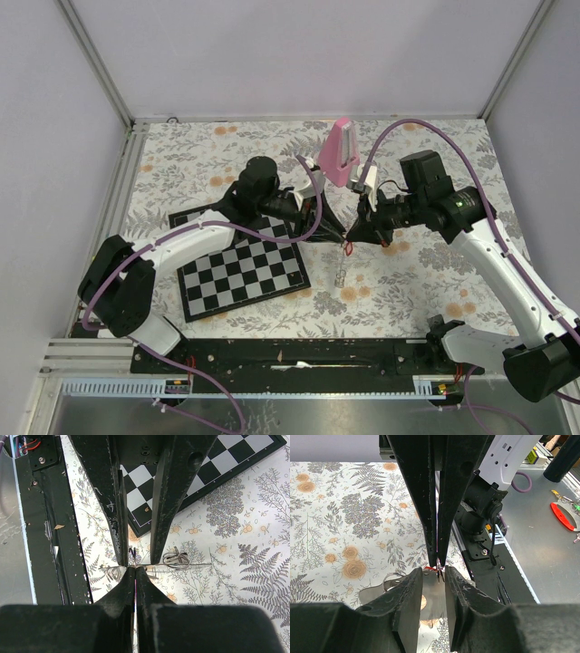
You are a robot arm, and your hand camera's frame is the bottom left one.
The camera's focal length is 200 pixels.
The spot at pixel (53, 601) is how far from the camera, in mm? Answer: 398 millimeters
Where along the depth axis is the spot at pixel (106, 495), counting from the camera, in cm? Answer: 10.8 centimeters
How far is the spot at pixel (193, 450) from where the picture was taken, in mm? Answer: 92 millimeters
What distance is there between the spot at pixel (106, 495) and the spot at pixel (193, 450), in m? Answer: 0.049 meters
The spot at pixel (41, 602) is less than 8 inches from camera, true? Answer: no
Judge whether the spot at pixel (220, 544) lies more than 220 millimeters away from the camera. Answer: yes
